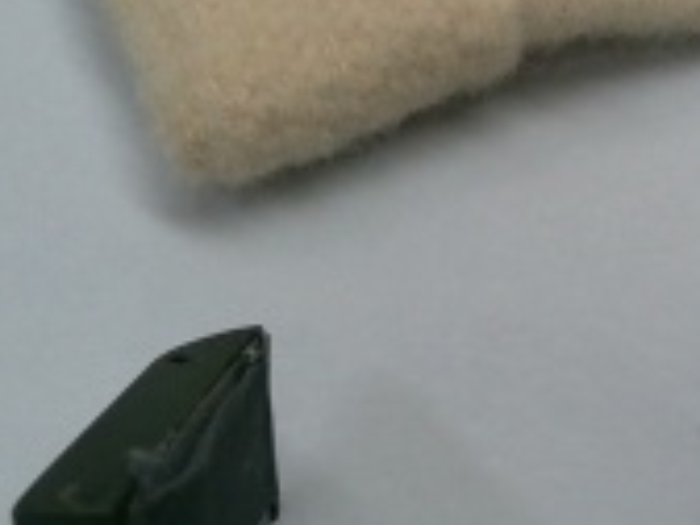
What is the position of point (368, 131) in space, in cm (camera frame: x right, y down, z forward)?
(0.3, -1.8, 12.8)

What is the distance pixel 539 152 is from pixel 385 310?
35mm

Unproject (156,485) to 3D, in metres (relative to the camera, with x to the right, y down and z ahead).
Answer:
(-0.014, 0.016, 0.068)

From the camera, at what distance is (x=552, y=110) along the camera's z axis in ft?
0.46

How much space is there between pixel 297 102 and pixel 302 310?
28 mm

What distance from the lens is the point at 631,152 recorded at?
0.13 metres

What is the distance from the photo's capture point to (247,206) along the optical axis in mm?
137

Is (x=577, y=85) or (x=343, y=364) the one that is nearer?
(x=343, y=364)

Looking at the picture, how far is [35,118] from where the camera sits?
0.497 ft

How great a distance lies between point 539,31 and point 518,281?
0.04m

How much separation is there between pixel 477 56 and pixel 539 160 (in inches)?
0.77

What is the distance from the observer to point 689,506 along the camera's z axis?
0.344ft

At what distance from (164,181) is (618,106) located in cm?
7.0

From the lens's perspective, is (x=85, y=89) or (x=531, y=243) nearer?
(x=531, y=243)

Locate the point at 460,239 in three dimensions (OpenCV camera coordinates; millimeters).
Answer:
(16, -3, 129)

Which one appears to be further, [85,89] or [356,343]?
[85,89]

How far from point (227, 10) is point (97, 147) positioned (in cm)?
3.3

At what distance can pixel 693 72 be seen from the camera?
14.0 centimetres

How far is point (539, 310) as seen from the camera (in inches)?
4.80

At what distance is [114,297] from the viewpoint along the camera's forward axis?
132 millimetres

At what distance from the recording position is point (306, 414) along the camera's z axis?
0.12 m
